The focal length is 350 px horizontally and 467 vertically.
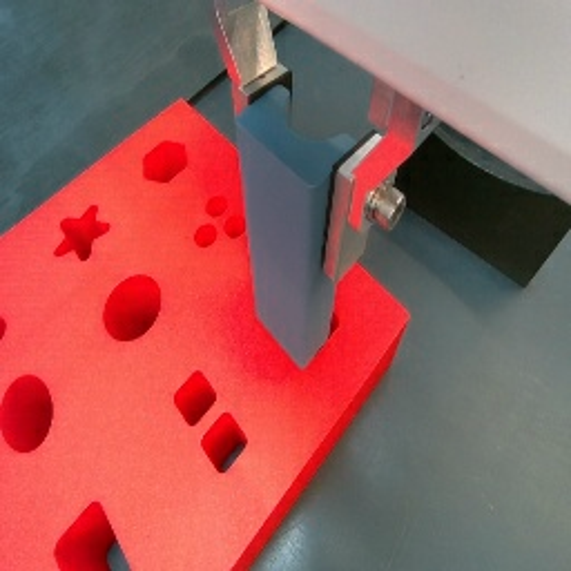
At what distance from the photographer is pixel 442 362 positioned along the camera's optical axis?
0.239m

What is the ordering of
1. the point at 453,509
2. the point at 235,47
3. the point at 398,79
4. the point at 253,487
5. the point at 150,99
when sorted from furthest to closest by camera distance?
the point at 150,99 → the point at 453,509 → the point at 253,487 → the point at 235,47 → the point at 398,79

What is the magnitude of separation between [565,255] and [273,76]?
0.871 ft

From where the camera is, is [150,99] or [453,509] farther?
[150,99]

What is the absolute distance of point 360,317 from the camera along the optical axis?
201 millimetres

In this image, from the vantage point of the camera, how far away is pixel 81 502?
16.8 cm

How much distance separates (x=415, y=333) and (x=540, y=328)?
0.287ft

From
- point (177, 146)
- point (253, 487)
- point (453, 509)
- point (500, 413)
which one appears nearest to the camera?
point (253, 487)

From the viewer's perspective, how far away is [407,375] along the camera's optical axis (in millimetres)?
236

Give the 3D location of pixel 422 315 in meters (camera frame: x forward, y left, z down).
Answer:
(0.254, -0.105, 0.015)

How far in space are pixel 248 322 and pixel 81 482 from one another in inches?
4.10

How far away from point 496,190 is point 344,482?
6.95 inches

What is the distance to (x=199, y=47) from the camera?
14.35 inches

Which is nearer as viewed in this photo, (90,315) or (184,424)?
(184,424)

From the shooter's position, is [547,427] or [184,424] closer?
[184,424]

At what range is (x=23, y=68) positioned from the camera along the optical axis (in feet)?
0.949

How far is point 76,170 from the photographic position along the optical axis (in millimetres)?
313

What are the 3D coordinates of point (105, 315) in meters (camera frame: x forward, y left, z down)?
(0.214, 0.106, 0.013)

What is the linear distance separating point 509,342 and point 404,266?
0.081 meters

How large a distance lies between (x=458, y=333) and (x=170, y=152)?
9.49 inches

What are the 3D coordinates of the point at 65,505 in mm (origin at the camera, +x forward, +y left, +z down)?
(168, 104, 79)

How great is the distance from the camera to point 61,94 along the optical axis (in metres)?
0.304

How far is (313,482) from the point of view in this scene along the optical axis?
0.212m
